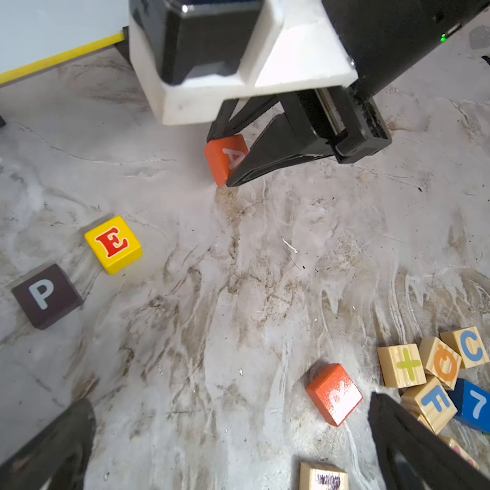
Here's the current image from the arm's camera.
### How far is the glared wood block @ [401, 361] displaced sideways from the gripper fingers?
Right 5.3 in

### How far is the yellow block @ [464, 341] displaced sideways from the gripper fingers?
Right 8.1 in

### How far to go forward till I'm level with the glared wood block @ [401, 361]?
4.0 in

